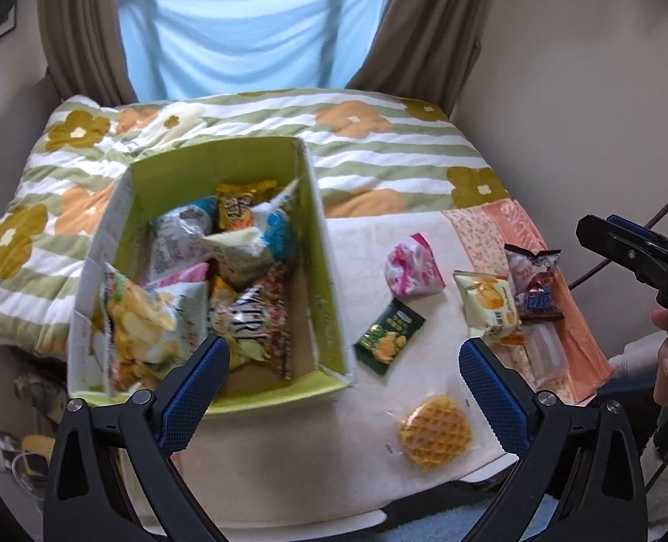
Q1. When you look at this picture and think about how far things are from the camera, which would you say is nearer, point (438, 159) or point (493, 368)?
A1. point (493, 368)

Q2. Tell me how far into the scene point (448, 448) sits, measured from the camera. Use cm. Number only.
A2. 25.4

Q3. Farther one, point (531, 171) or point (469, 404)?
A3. point (531, 171)

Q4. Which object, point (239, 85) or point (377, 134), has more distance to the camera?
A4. point (239, 85)

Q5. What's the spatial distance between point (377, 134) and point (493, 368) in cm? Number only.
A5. 99.5

